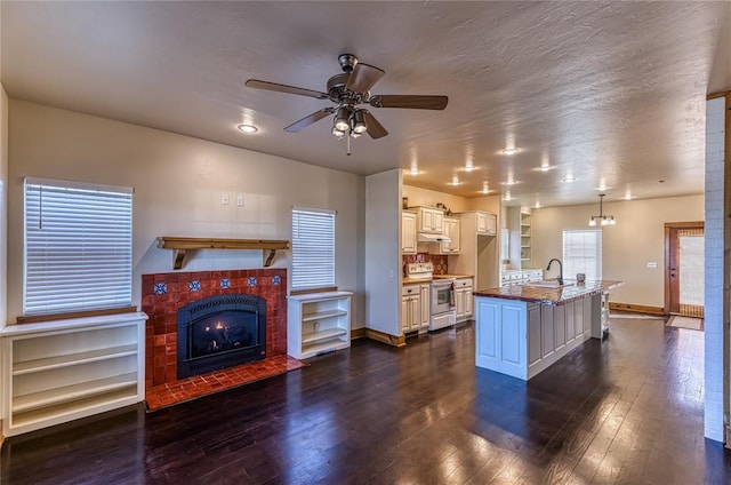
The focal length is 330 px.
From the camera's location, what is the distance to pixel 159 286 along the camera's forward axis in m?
3.64

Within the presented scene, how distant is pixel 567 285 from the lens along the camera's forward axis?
16.9 ft

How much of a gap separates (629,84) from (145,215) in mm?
4561

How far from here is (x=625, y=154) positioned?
432 cm

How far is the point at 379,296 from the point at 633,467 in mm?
3578

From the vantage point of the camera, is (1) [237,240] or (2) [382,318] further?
(2) [382,318]

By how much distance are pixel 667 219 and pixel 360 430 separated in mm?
8600

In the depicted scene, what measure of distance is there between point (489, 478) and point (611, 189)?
21.7 ft

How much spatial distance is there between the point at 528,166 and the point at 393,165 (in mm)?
1989

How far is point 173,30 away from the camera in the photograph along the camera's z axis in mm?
1914

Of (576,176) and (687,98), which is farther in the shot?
(576,176)

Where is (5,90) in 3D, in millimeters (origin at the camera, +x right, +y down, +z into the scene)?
(-2917, -1225, 2691)

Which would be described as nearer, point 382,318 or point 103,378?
point 103,378

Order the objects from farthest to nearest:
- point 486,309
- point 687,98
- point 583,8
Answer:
point 486,309
point 687,98
point 583,8

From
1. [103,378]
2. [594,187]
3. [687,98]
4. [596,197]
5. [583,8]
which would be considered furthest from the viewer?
[596,197]

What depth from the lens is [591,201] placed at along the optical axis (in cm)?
838

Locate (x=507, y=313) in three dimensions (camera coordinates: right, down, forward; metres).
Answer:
(1.71, 0.86, 4.00)

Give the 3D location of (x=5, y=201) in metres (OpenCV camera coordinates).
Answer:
(-3.02, -0.34, 2.79)

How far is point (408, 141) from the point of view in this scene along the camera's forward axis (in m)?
3.87

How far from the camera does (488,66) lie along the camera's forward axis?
2.27 metres

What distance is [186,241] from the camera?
11.7 ft

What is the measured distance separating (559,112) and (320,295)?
3.57 meters

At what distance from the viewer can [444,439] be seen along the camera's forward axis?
2.64 meters
